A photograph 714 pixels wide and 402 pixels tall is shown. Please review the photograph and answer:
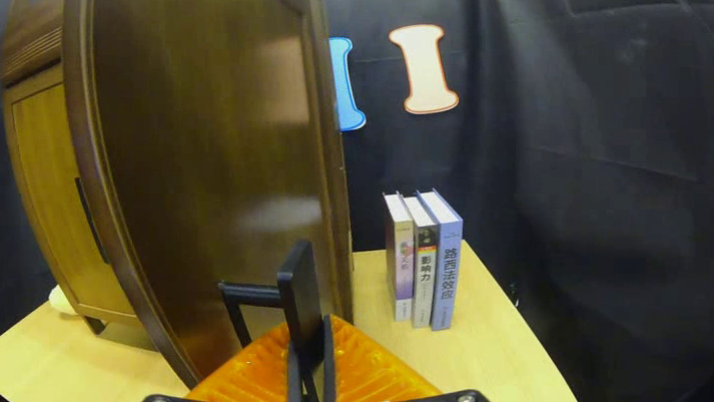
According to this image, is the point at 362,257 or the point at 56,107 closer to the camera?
the point at 56,107

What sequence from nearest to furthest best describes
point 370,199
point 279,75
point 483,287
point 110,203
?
point 110,203
point 279,75
point 483,287
point 370,199

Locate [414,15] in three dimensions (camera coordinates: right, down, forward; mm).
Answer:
(189, -603, 787)

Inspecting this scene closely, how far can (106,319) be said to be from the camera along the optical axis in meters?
0.399

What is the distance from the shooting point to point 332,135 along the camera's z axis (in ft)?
1.077

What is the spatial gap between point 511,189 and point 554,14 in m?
0.530

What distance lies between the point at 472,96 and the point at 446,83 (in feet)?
0.299

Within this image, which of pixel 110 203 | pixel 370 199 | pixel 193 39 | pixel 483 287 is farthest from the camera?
pixel 370 199

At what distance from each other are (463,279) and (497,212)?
33.1 cm

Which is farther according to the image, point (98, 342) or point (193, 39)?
point (98, 342)

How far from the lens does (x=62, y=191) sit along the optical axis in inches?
12.62

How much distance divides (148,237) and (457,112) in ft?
3.009

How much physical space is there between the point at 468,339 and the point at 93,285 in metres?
0.632

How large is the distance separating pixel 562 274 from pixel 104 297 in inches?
37.22

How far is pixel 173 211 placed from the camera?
10.9cm

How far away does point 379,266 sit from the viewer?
2.492 ft

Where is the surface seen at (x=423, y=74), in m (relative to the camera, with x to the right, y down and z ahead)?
(0.199, -0.400, 0.840)

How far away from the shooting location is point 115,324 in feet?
1.678

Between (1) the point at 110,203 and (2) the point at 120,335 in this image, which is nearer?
(1) the point at 110,203

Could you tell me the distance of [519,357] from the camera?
419mm

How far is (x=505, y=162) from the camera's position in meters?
0.836

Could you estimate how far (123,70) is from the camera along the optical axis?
0.077 meters

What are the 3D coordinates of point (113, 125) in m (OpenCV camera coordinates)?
(-0.076, -0.026, 0.078)
